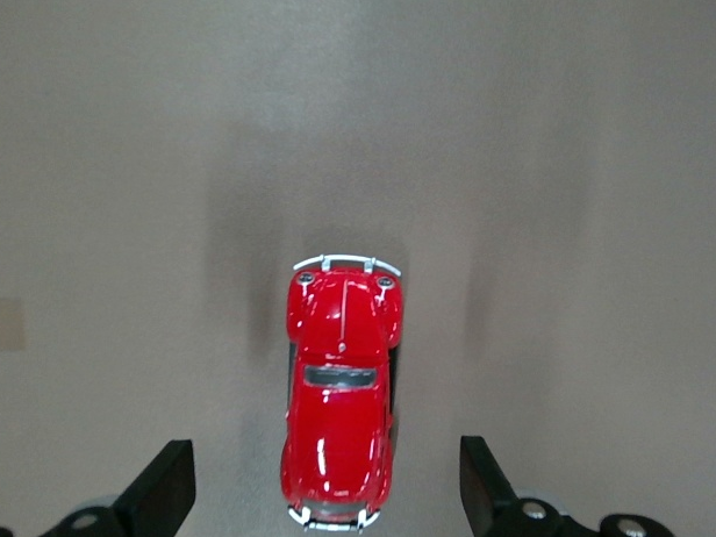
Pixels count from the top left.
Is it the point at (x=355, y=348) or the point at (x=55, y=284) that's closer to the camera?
The closer one is the point at (x=355, y=348).
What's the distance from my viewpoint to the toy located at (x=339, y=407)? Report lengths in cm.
About 15.2cm from the camera.
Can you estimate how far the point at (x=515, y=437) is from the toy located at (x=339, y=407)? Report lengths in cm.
~8.6cm
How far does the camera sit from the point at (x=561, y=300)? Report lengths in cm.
Maybe 18.5cm.
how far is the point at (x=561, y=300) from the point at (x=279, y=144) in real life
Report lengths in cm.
Around 13.1cm, point to point.
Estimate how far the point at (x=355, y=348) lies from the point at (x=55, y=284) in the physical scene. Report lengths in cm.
About 12.6cm.
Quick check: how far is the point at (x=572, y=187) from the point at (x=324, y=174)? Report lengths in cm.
It's about 9.9cm.
